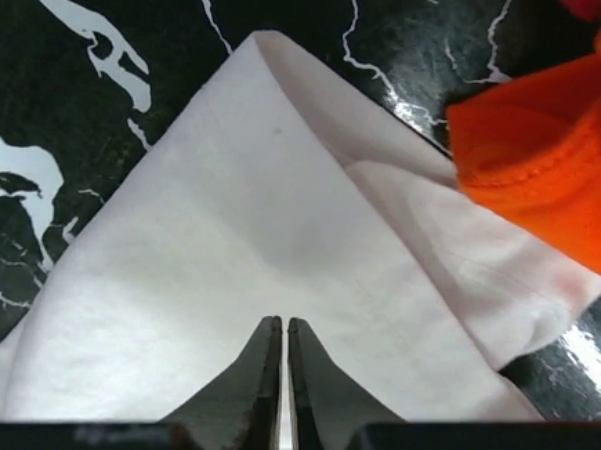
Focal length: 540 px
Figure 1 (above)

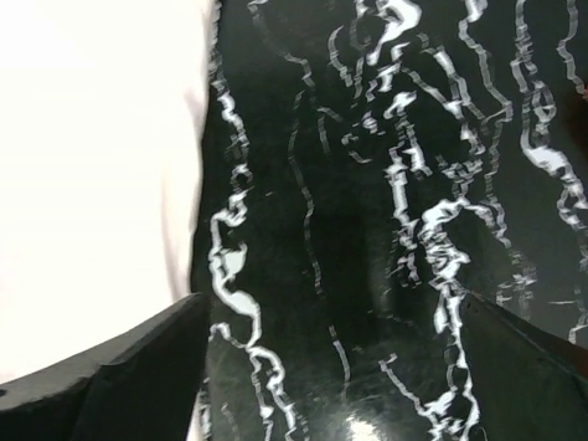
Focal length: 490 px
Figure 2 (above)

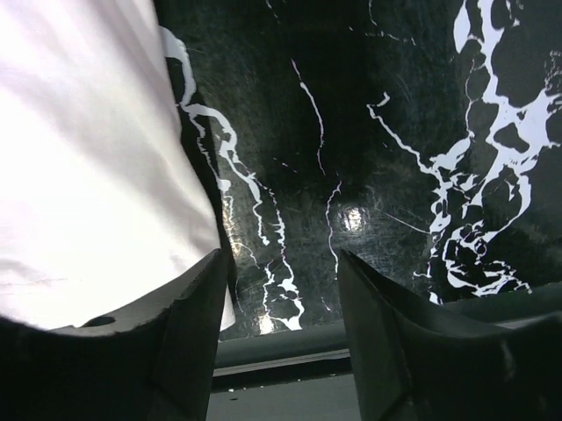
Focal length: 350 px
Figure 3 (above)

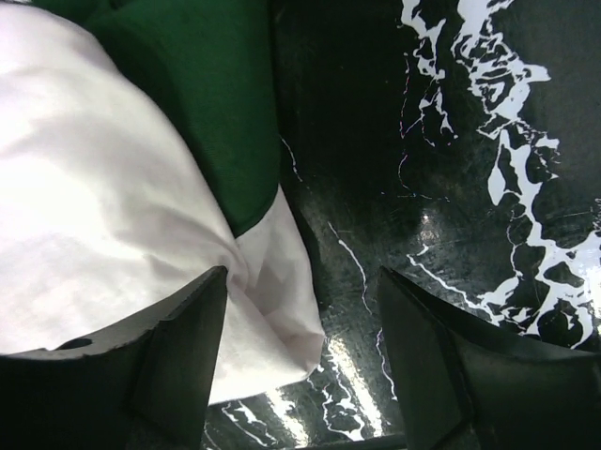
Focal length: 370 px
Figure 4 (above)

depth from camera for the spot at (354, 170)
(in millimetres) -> 153
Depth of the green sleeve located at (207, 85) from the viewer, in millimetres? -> 126
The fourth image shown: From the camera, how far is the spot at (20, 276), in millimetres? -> 154
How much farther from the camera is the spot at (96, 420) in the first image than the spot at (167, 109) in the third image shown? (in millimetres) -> 31
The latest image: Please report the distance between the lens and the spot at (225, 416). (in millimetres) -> 238
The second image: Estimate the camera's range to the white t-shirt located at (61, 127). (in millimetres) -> 314
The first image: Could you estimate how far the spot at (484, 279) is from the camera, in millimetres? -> 169
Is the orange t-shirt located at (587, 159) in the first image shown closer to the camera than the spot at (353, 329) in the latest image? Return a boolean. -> true
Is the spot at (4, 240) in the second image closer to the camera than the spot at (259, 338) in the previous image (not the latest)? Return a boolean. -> false
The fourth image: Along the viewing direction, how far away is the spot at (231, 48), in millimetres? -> 121
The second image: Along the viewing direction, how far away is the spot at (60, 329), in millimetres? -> 305
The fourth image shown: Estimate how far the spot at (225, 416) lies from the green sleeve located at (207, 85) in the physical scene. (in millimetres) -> 206
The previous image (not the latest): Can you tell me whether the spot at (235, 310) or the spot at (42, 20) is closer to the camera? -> spot at (42, 20)
